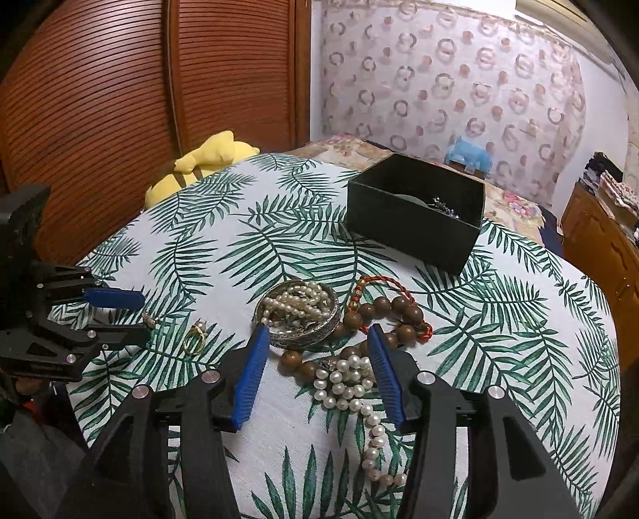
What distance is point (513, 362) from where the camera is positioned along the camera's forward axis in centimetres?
13.9

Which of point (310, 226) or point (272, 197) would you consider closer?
point (310, 226)

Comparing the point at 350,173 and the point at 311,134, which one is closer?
the point at 350,173

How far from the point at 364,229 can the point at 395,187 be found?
4.44 inches

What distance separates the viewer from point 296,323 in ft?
0.540

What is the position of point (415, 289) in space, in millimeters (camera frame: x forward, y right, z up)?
(198, 82, -17)

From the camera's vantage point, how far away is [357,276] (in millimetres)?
210

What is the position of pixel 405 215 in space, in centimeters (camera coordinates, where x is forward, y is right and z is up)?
(20.2, 7.6, 4.7)

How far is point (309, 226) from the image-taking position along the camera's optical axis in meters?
0.262

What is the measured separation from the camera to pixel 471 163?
4.773ft

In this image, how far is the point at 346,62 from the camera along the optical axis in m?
1.572

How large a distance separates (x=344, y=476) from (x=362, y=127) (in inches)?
91.68

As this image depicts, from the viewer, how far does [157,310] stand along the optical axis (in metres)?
0.181

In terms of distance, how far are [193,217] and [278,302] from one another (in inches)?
7.85

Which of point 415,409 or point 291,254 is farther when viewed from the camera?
point 291,254

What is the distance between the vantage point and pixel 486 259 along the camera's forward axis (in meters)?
0.224

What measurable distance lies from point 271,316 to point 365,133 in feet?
7.311

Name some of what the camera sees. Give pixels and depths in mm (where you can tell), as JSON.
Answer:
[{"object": "red cord", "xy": [398, 285]}, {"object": "pearl strand", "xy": [347, 383]}, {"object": "black box", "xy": [411, 236], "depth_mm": 211}, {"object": "silver bangle", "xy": [297, 323]}]
